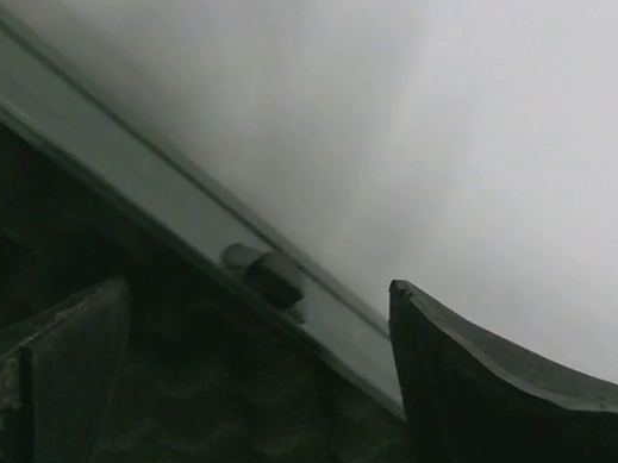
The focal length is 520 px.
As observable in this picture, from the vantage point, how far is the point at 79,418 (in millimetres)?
111

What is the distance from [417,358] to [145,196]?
85mm

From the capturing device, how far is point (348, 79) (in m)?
0.19

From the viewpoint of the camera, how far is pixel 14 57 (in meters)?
0.14

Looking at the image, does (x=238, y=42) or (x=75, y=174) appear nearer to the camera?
(x=75, y=174)

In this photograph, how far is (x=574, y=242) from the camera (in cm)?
23.0

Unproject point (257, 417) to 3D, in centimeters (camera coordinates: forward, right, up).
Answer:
(19.9, -2.0, -7.1)

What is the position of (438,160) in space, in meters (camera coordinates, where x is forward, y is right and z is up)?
(0.210, 0.052, 0.029)

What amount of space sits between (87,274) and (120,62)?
0.09 metres

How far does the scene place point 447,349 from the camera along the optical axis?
3.94 inches

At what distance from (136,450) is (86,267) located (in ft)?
0.32

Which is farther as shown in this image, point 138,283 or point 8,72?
point 138,283

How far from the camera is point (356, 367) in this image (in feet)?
0.56

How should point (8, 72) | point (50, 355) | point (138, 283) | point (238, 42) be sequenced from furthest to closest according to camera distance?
point (238, 42)
point (138, 283)
point (8, 72)
point (50, 355)

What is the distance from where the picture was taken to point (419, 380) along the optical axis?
0.12 meters

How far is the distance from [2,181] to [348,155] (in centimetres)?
12.9

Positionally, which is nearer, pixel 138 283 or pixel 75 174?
pixel 75 174

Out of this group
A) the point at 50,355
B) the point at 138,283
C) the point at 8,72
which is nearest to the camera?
the point at 50,355

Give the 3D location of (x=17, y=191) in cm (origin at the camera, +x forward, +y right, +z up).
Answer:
(14.8, -8.7, 1.2)

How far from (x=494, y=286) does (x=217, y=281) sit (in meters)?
0.16

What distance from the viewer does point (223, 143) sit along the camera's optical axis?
22.4cm

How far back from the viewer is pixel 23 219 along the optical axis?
0.505ft

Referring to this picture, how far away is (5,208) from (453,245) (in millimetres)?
185
